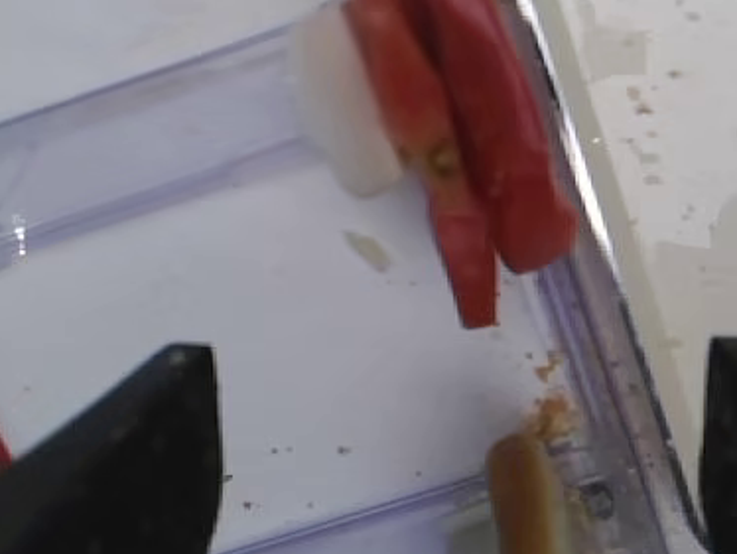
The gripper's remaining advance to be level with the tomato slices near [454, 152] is 8.4 centimeters.
